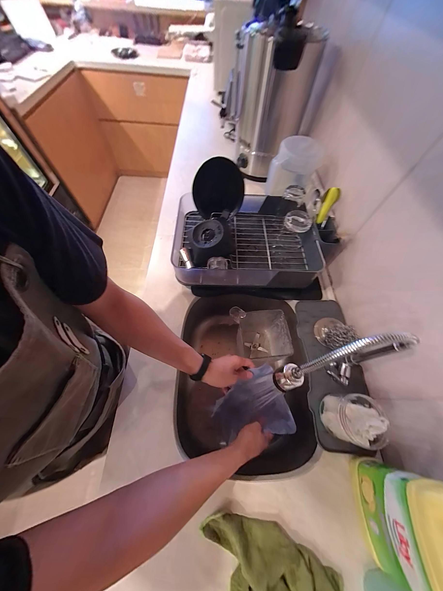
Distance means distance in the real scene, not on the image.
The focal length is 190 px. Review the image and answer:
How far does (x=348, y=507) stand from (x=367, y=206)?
2.222ft

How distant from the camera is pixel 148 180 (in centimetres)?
232.6

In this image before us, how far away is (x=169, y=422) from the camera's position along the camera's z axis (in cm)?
43.9

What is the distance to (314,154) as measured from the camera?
578mm

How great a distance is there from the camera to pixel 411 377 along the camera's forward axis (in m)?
0.38

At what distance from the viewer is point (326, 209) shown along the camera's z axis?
0.61 m

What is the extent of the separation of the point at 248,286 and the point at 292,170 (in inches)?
15.20

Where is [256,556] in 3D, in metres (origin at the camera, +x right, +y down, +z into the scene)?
(0.059, 0.447, 0.335)

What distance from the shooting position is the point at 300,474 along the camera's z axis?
41.1 centimetres

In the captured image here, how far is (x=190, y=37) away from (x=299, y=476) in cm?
267.8

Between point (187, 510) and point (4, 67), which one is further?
point (4, 67)

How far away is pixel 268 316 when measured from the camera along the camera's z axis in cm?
62.8

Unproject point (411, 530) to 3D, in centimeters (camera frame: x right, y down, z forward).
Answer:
(26.6, 32.8, 27.3)

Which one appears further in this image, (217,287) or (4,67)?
(4,67)

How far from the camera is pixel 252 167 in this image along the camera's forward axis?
0.84 m

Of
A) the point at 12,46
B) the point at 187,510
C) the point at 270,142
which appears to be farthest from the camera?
the point at 12,46

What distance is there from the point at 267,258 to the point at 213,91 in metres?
1.37

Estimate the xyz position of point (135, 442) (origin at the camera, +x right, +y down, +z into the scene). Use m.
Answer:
(-0.184, 0.310, 0.412)

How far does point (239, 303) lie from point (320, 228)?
1.150 feet

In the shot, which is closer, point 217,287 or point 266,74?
point 217,287

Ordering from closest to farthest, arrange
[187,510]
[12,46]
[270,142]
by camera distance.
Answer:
[187,510] → [270,142] → [12,46]

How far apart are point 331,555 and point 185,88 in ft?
7.82

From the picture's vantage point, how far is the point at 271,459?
1.731ft
